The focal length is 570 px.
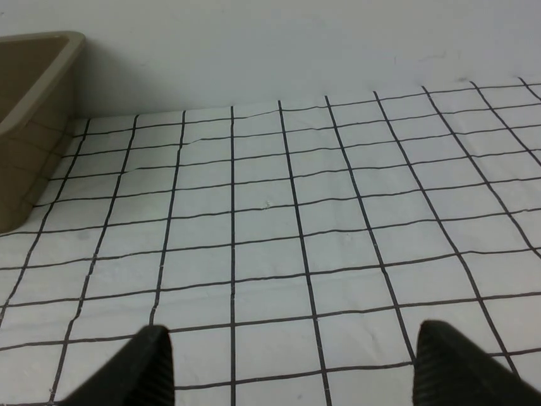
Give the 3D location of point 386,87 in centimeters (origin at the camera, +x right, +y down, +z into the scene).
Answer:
(11.7, -11.6, 58.0)

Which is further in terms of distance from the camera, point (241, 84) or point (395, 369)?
point (241, 84)

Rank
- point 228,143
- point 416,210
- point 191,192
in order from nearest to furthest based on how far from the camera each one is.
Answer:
point 416,210, point 191,192, point 228,143

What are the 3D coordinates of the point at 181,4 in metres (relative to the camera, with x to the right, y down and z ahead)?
(-0.081, -0.181, 0.531)

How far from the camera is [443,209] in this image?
0.404 meters

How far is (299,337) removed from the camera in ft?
1.041

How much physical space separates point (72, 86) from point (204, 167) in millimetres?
154

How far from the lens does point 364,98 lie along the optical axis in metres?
0.568

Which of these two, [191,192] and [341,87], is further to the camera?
[341,87]

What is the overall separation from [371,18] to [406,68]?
63mm

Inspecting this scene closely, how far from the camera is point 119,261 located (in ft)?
1.282

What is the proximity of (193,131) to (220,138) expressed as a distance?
0.034 meters

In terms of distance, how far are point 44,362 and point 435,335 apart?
0.272 metres

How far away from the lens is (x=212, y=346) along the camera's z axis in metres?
0.319

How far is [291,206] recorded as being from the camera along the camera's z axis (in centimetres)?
42.6

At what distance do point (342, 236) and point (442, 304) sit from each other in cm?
8.7

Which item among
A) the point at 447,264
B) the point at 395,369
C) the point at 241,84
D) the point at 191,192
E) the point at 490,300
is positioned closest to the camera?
the point at 395,369

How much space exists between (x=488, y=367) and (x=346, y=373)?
0.211 meters

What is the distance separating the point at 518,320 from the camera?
1.026 ft

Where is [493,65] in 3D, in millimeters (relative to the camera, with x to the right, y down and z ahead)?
(220, -135, 570)

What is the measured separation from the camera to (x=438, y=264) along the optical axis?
35.6cm

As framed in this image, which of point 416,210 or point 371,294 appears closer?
point 371,294

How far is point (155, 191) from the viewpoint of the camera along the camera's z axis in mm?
465
